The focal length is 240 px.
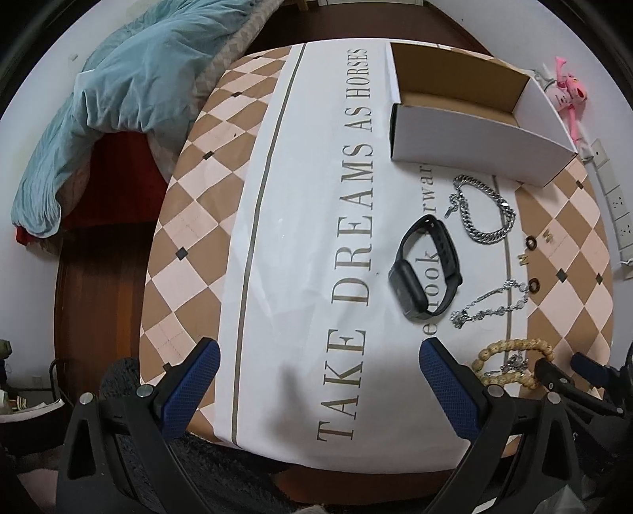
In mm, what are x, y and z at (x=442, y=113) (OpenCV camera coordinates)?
(87, -110, 129)

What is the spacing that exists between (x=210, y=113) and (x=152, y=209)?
344 millimetres

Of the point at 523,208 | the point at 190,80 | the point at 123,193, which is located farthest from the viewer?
the point at 123,193

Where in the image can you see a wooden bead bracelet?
(510,363)

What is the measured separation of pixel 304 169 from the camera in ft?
0.703

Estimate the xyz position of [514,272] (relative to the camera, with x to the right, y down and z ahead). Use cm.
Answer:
(16.8, 0.3, 15.9)

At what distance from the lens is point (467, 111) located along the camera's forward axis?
7.72 inches

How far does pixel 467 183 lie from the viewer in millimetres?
182

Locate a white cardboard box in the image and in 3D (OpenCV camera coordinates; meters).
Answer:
(474,134), at (0.122, -0.105, 0.138)

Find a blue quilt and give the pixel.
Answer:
[103, 103]

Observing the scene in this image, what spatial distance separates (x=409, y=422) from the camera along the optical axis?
5.98 inches

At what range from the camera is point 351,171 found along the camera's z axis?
0.673 feet

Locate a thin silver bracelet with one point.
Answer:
(491,304)

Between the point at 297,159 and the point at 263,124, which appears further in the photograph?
the point at 263,124

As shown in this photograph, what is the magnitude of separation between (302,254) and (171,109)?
310 mm

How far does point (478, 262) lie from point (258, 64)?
417mm

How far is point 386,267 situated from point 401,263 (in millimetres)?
30

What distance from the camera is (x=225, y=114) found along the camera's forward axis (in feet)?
0.853

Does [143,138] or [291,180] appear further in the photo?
[143,138]

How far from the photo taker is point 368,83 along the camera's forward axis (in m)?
0.230

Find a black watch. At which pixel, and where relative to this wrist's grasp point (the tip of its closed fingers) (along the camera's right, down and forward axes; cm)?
(425, 272), offset (8.3, -3.2, 4.5)

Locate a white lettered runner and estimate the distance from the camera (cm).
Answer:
(309, 237), 19.9 cm

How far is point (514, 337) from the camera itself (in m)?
0.148
